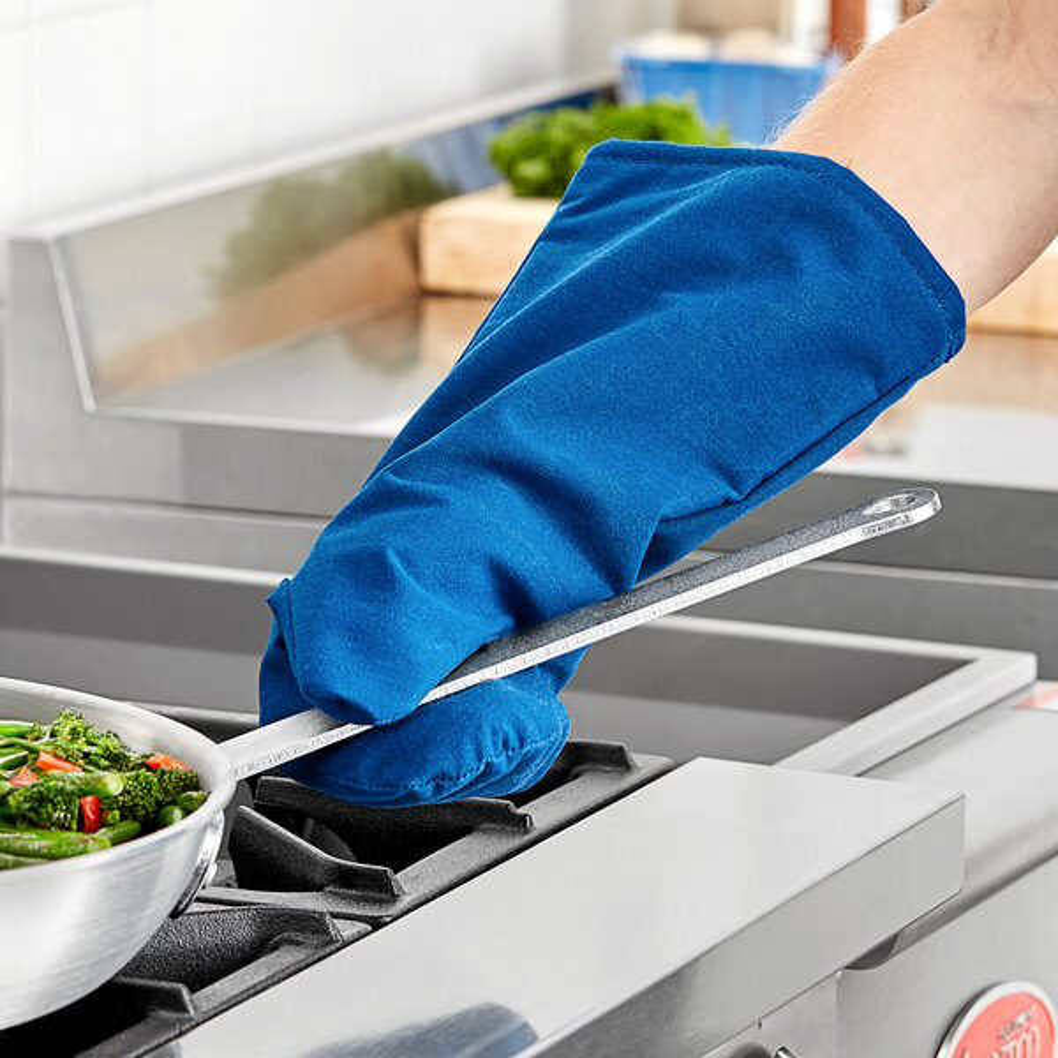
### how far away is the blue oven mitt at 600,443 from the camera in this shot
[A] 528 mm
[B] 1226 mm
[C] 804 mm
B

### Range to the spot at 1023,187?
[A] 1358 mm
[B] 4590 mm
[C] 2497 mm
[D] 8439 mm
A

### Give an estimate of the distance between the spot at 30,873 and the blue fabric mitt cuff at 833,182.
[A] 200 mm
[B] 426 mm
B

